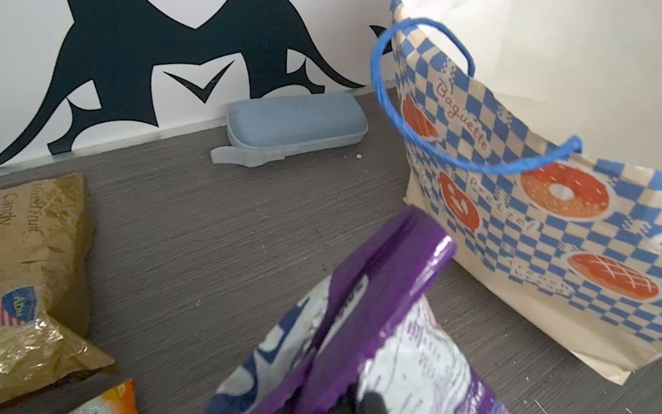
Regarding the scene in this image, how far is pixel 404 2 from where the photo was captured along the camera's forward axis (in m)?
0.307

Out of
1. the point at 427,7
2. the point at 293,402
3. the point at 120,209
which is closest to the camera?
the point at 293,402

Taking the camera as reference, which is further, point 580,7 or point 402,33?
point 580,7

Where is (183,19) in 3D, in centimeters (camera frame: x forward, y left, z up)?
(46.5, 16.6, 20.0)

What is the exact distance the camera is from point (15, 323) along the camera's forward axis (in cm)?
30.0

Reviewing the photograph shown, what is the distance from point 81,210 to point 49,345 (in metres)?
0.127

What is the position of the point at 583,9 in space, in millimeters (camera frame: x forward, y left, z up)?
(365, -236, 173)

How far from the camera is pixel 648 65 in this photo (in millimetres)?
345

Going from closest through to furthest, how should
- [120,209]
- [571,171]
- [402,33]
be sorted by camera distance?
[571,171] → [402,33] → [120,209]

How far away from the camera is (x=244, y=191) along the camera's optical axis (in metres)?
0.489

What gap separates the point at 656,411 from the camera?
40.6cm

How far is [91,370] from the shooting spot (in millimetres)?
328

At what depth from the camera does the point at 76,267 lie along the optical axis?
35.7 cm

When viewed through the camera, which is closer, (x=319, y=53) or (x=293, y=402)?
(x=293, y=402)

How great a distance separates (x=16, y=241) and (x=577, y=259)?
16.41 inches

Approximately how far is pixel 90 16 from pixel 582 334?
20.90 inches

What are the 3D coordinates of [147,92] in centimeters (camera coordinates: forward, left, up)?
(50.4, 22.1, 13.1)

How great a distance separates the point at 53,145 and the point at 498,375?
545 millimetres

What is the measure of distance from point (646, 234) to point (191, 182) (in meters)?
0.430

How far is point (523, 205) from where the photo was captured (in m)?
0.254

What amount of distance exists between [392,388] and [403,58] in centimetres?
23.2

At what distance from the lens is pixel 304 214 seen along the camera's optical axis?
483mm

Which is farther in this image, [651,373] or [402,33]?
[651,373]
